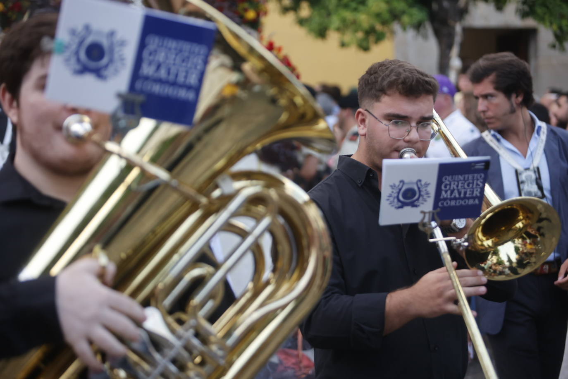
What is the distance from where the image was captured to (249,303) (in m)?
1.64

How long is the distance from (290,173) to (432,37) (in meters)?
10.5

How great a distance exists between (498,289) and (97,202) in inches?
66.7

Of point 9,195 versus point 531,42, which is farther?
point 531,42

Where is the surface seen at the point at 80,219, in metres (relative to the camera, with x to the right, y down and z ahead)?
(-0.41, 0.06, 1.41)

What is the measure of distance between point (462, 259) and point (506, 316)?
1220 millimetres

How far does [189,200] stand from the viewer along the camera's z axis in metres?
1.48

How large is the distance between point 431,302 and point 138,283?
97cm

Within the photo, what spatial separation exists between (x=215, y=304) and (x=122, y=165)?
0.37 meters

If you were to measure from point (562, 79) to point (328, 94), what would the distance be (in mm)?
7778

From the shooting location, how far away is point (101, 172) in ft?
4.72

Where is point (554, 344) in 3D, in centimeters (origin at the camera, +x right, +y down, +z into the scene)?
(138, 79, 353)

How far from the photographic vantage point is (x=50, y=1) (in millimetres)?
2846

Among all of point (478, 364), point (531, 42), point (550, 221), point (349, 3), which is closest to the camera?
point (550, 221)

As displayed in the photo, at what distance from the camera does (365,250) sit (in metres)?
2.37

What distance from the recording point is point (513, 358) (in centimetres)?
352

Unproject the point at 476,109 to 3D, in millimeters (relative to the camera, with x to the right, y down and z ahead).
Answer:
(1770, -739, 6363)

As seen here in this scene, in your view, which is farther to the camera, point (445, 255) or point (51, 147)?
point (445, 255)

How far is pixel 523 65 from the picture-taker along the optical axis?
415 cm

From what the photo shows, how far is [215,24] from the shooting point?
1401 millimetres

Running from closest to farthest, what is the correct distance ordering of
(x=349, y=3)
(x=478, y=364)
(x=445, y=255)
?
1. (x=445, y=255)
2. (x=478, y=364)
3. (x=349, y=3)

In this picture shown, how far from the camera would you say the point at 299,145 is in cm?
169

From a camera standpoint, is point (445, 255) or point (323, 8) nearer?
point (445, 255)
